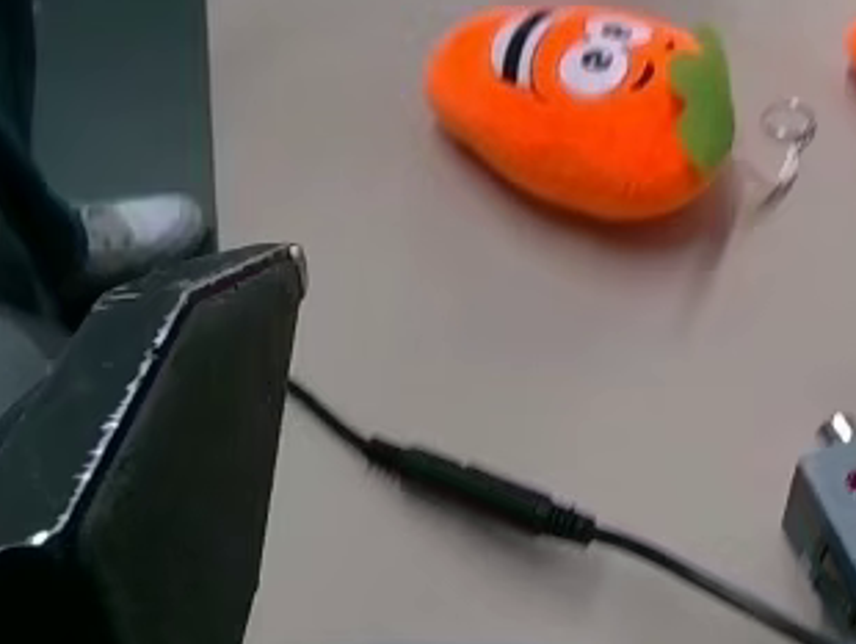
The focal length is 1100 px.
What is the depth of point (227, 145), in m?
0.341
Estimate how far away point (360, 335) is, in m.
0.291
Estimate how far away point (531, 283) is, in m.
0.301
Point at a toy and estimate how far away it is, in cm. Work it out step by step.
Pixel: (581, 103)
Opposite edges: (437, 116), (733, 116)
Size in the image = 733 − 437 = 296 px
True size ≈ 8.6 cm
Depth = focal length × true size ÷ size in the image = 1100 × 8.6 ÷ 296 = 32.0 cm
